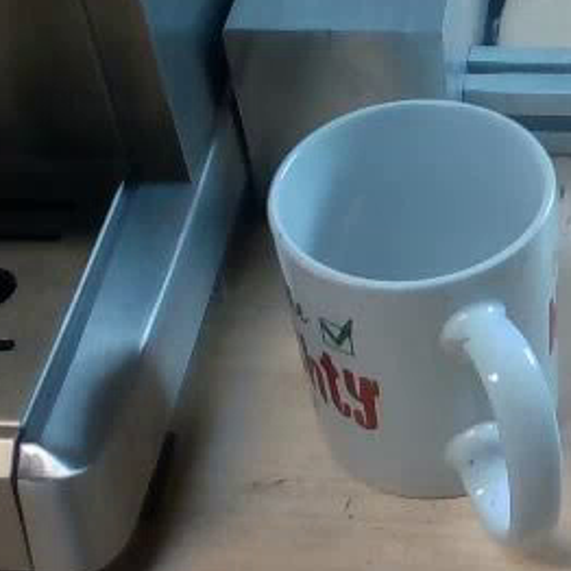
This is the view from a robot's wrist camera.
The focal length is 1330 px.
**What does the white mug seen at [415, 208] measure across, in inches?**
It measures about 3.0 in.

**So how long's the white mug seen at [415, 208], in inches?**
It's 4.8 in long.

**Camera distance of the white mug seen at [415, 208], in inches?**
16.6 in from the camera.

